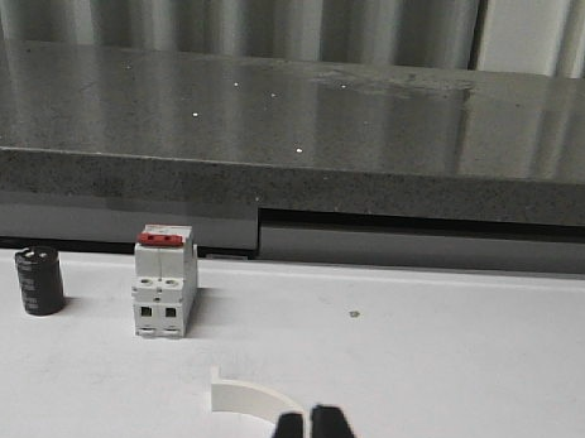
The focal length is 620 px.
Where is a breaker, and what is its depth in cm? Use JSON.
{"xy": [166, 258], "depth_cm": 45.0}
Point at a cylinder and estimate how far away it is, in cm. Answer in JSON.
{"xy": [37, 264], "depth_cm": 46.2}
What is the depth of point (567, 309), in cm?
54.9
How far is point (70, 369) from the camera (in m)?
0.427
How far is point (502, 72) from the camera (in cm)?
112.0
